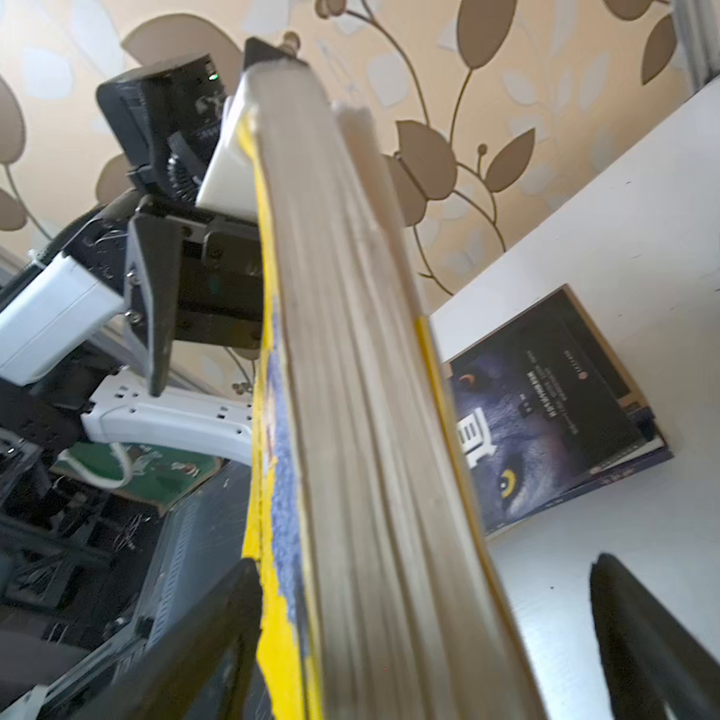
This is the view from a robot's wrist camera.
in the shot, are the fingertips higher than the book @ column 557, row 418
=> no
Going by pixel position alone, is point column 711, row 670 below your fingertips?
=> yes
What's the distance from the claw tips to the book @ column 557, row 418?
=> 0.259 m
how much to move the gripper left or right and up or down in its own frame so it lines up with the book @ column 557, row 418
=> 0.112 m right, 0.103 m down
